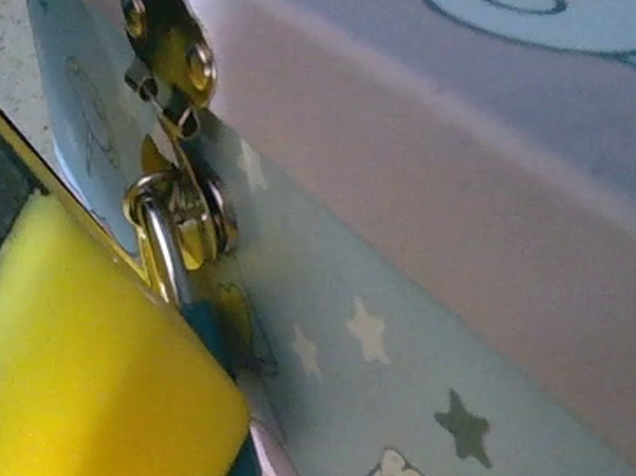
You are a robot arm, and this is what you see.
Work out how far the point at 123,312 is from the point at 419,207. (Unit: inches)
1.2 in

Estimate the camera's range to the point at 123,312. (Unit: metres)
0.064 m

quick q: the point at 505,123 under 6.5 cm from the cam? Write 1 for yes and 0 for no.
1

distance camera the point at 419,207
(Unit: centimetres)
5.2 cm

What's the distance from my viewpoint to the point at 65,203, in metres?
0.063 m

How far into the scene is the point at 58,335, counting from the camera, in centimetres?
5.9 cm

